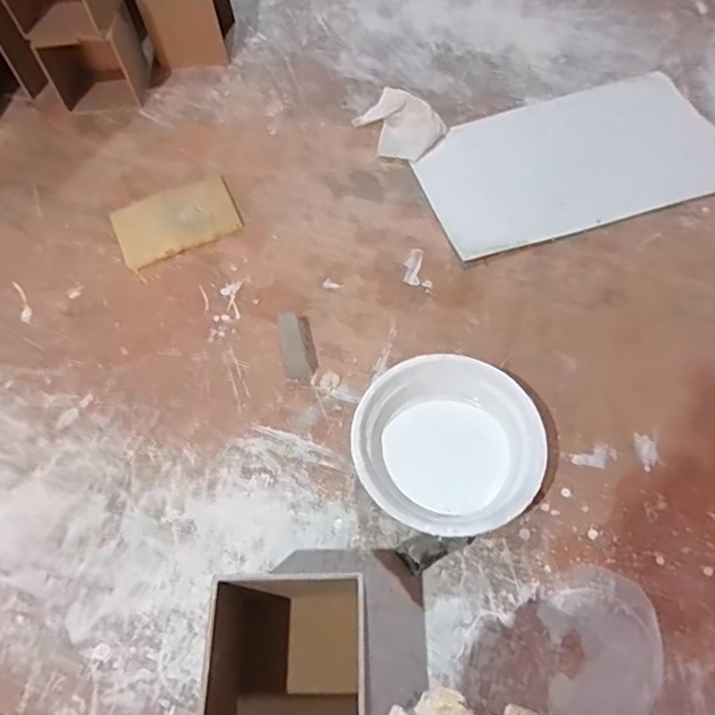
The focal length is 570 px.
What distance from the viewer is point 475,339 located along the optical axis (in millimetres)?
641

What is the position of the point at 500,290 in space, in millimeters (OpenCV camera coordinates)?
(168, -79, 672)

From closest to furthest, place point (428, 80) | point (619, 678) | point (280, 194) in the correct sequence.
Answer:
point (619, 678)
point (280, 194)
point (428, 80)

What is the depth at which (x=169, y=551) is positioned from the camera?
53.6cm

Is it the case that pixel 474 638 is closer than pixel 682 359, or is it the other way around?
pixel 474 638

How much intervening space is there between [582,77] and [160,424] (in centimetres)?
75.7

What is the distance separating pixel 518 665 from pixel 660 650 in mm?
121

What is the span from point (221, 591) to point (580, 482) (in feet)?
1.147

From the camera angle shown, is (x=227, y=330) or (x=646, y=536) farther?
(x=227, y=330)

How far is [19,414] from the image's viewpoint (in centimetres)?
60.5

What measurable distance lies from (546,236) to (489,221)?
0.072m

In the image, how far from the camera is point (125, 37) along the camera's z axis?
2.693 ft

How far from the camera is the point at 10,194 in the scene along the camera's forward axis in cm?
79.4

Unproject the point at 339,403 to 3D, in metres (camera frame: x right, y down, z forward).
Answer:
(-0.020, 0.049, 0.607)

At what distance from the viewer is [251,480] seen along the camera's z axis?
57.1 cm

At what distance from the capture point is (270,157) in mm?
796

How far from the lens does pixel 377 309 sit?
0.667 m

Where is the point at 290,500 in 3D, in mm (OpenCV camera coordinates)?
(-66, 139, 559)

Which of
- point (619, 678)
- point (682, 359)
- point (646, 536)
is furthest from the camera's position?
point (682, 359)

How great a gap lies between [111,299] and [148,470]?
229mm

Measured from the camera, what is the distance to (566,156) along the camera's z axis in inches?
30.21

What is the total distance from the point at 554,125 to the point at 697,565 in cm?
58.6
